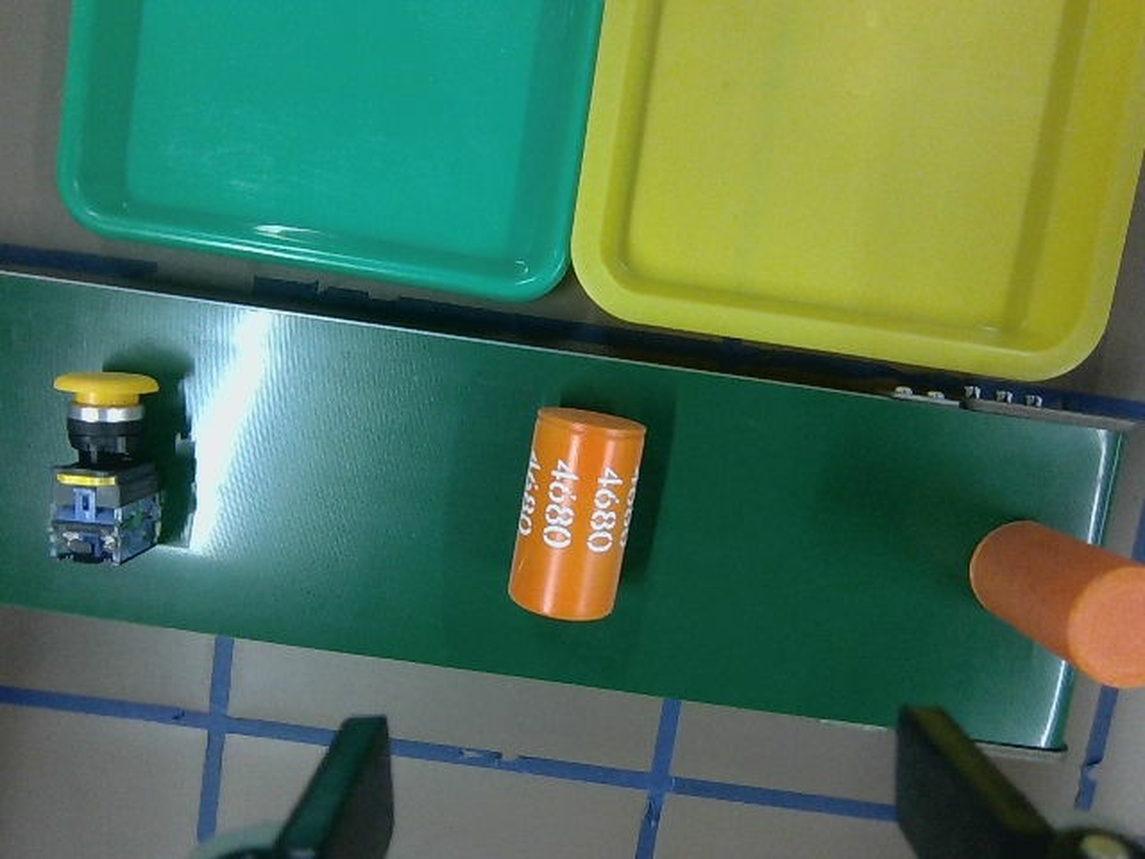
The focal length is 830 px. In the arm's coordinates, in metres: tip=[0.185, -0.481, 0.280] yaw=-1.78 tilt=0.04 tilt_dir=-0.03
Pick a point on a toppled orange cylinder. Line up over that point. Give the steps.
Toppled orange cylinder: at (1067, 591)
Where the gripper would land: (611, 550)
Gap right in the image ≈ 0.170 m
Gap up in the image ≈ -0.012 m
Image right, in the arm's axes = (cos(yaw), sin(yaw)) = (cos(-1.78), sin(-1.78)) = (-0.208, -0.978)
Image up, in the arm's axes = (-sin(yaw), cos(yaw)) = (0.978, -0.208)
Move = gap right · image right + gap up · image up = 0.170 · (-0.208, -0.978) + (-0.012) · (0.978, -0.208) = (-0.047, -0.164) m
Goal = tip + move = (0.185, -0.481) + (-0.047, -0.164) = (0.138, -0.645) m
Length of the move = √((-0.047)² + (-0.164)²) = 0.171 m
Lined up to begin with (within 0.02 m)? 0.171 ≥ 0.02, so no
